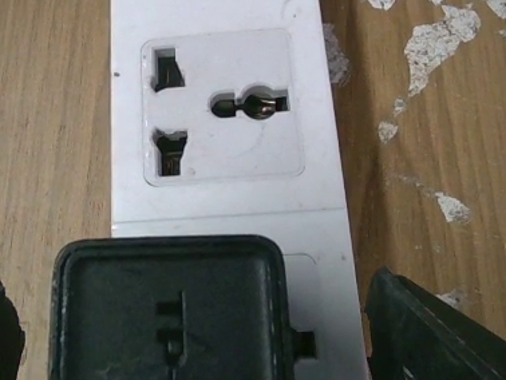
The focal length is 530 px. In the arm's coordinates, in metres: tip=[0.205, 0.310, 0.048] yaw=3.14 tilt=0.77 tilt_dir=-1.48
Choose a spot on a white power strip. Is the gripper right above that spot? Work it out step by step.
White power strip: pixel (225, 133)
Spot straight below the gripper: (193, 307)
Offset right in the picture ≈ 0.007 m
Offset up in the picture ≈ 0.035 m
Picture right, in the arm's axes = (cos(yaw), sin(yaw)) = (cos(3.14), sin(3.14)) = (-1.000, 0.002)
Picture up, in the arm's axes = (-sin(yaw), cos(yaw)) = (-0.002, -1.000)
Move = offset right × picture right + offset up × picture up = 0.007 × (-1.000, 0.002) + 0.035 × (-0.002, -1.000) = (-0.007, -0.035) m
Target = tip + move = (0.205, 0.310) + (-0.007, -0.035) = (0.198, 0.275) m
Length of the move = √((-0.007)² + (-0.035)²) = 0.036 m
Lined up (within 0.02 m)? 0.036 ≥ 0.02, so no
